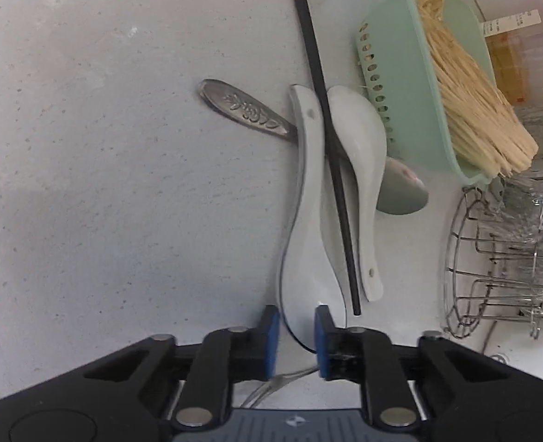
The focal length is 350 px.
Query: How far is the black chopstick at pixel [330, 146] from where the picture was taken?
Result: 18.9 centimeters.
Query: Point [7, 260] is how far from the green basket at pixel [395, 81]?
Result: 20.9 centimeters.
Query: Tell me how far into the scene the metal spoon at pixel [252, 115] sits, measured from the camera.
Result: 16.3 centimeters.
